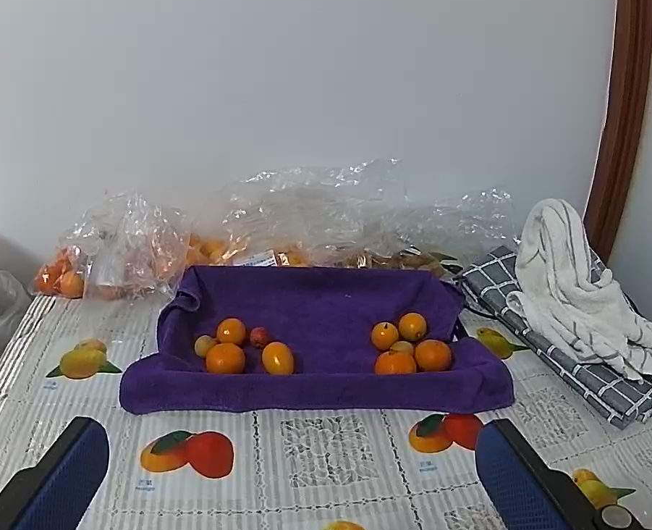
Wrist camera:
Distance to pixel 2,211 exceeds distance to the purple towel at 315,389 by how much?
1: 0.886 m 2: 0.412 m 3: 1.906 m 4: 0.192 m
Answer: 4
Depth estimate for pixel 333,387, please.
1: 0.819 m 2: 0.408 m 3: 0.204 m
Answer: 2
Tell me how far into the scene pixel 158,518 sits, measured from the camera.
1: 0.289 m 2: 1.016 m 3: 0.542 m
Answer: 1
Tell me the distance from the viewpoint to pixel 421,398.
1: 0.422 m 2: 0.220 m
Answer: 1
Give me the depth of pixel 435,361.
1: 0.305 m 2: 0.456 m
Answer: 2
